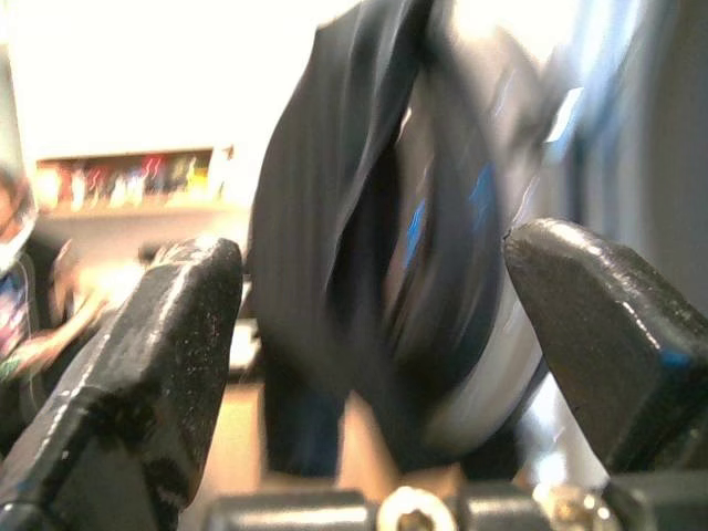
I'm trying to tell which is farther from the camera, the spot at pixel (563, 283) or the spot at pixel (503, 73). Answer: That would be the spot at pixel (503, 73).
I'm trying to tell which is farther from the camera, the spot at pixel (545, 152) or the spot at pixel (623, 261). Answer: That would be the spot at pixel (545, 152).
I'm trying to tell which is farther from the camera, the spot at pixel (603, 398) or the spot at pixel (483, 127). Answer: That would be the spot at pixel (483, 127).
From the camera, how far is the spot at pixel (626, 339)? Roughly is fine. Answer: The camera is 65 mm from the spot at pixel (626, 339).
